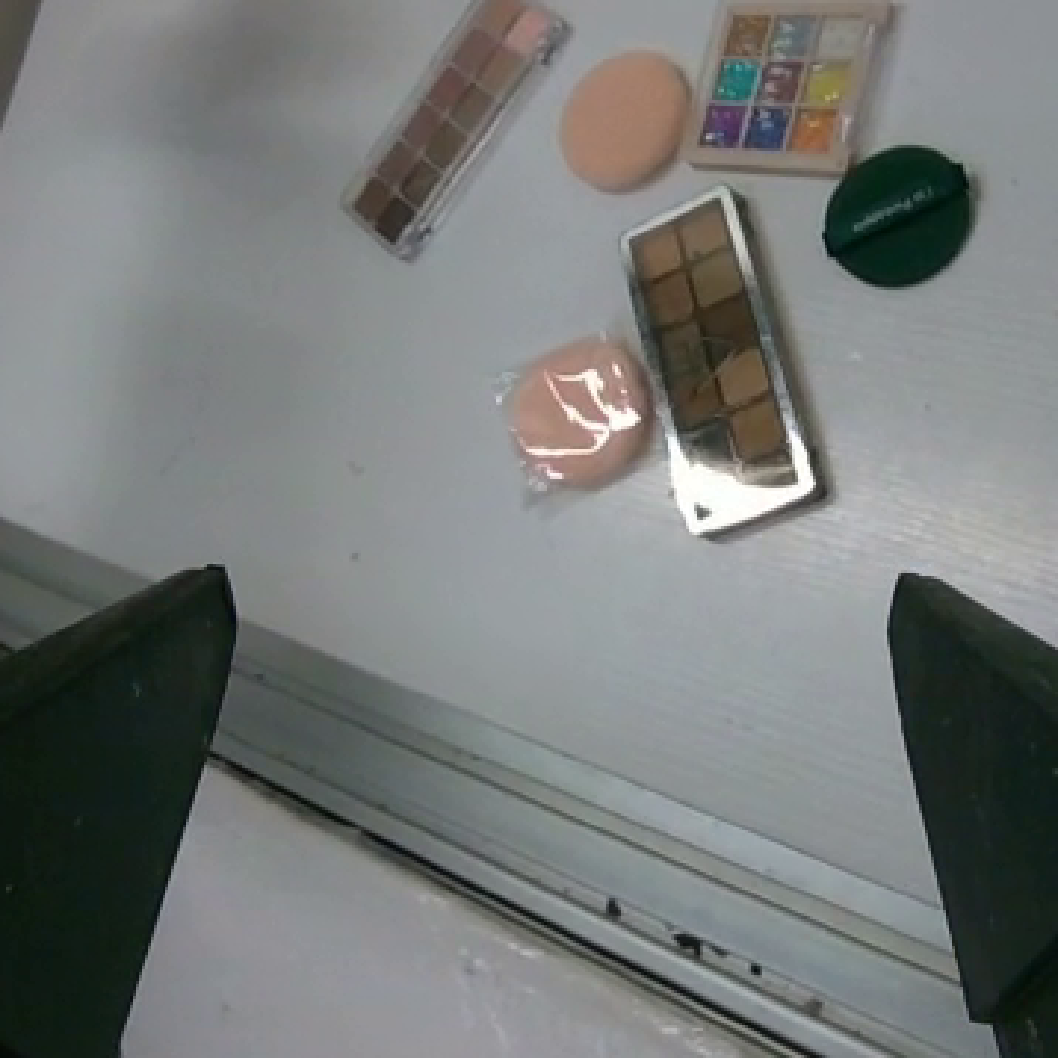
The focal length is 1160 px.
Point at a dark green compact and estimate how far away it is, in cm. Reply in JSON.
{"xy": [899, 217], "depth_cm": 40.7}
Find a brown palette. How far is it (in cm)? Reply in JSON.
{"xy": [503, 39], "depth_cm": 52.9}
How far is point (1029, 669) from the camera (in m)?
0.11
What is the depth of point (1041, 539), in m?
0.37
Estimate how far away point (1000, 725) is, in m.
0.11
